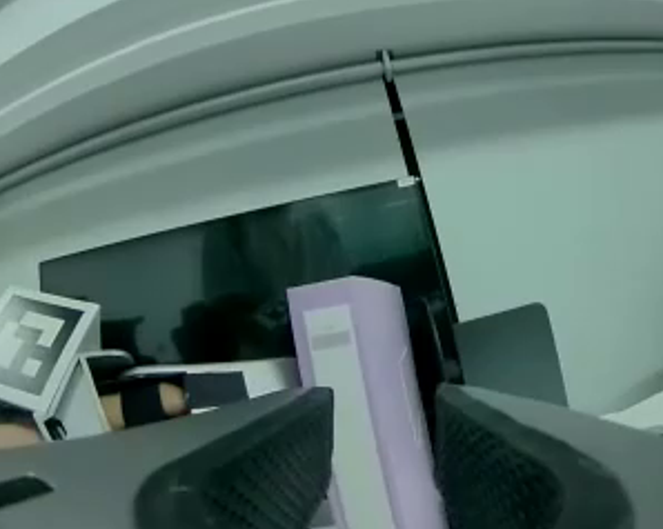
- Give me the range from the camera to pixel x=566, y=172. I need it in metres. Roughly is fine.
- 0.78 metres.
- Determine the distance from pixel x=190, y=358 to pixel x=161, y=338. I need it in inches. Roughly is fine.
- 2 inches.
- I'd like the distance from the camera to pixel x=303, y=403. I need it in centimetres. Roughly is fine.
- 11 centimetres.
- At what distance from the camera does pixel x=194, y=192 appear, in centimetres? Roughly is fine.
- 97 centimetres.
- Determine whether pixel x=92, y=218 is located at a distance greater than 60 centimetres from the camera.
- Yes.
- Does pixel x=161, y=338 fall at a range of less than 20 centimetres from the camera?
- No.
